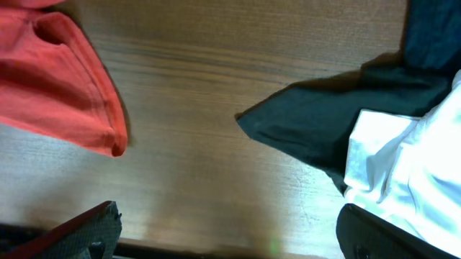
| forward distance from the fingertips along the gripper's pointing direction to the navy cloth seen at 301,122 | 17.5 centimeters |
| the navy cloth seen at 301,122 lateral side vs the fingertips | right |
